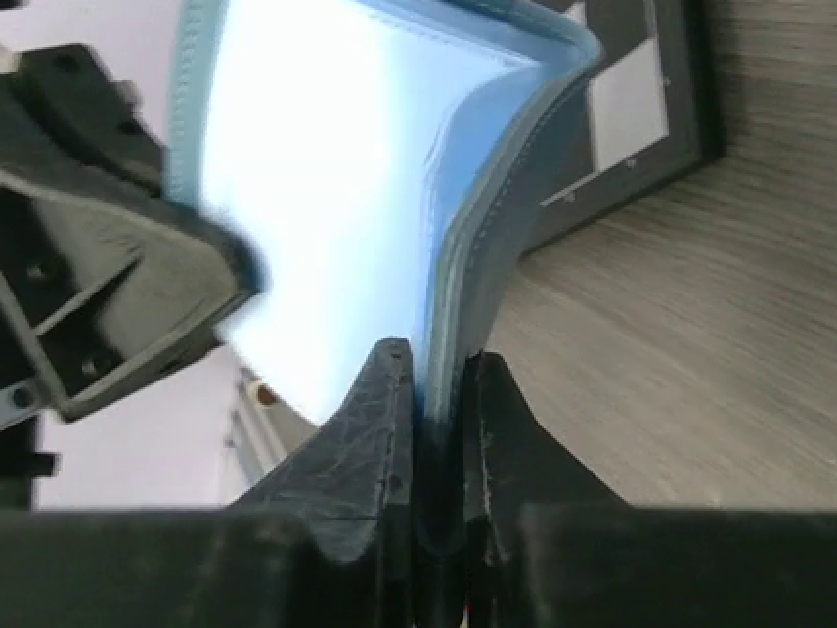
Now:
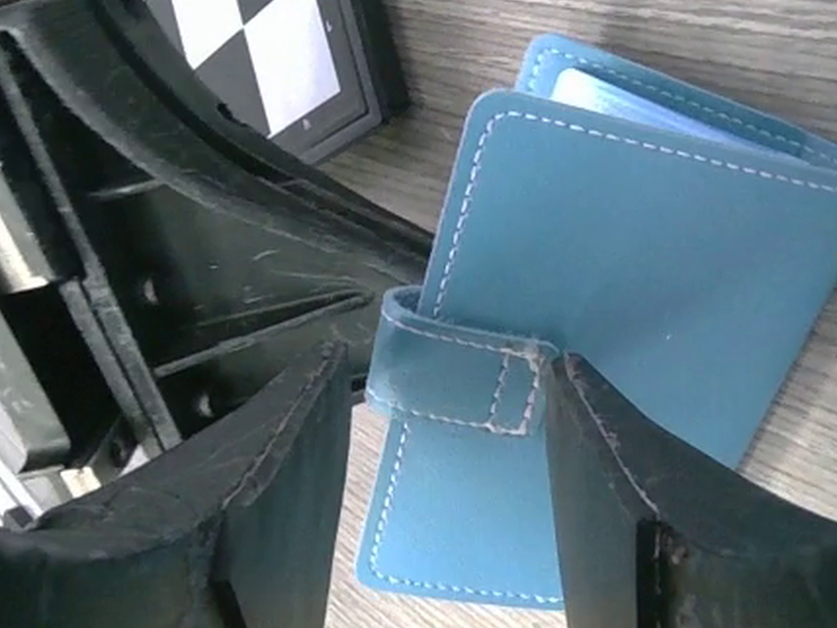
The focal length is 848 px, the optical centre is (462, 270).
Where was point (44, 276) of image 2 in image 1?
hidden
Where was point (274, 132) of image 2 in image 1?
[602, 169]
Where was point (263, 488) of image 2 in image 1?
on the gripper
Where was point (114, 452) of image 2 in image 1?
hidden
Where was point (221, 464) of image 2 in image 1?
on the gripper
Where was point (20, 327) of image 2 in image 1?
moved
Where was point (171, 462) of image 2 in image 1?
on the gripper
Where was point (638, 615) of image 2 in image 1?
on the gripper
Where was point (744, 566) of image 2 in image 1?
on the gripper
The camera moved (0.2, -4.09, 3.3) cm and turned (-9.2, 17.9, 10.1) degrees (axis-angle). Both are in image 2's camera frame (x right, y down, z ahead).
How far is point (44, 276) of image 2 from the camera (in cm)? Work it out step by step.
In image 1: hidden, so can't triangulate
Depth ≈ 15.3 cm
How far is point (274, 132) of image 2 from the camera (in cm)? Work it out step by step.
In image 1: (602, 169)
Lens distortion: small
With the camera's turn undone = (602, 169) rotated by (9.2, -17.9, -10.1) degrees = (303, 26)
Shift in y = 26 - 132 = -106 px
Pixels from centre = 26 - 270 = -244 px
Depth = (focal length * move down - pixels from centre * move ahead) / shift = (848 * (-4.09) - (-244) * 3.3) / (-106) = (-3468.32 - (-805.2)) / (-106) = -2663.12 / (-106) = 25.1 cm
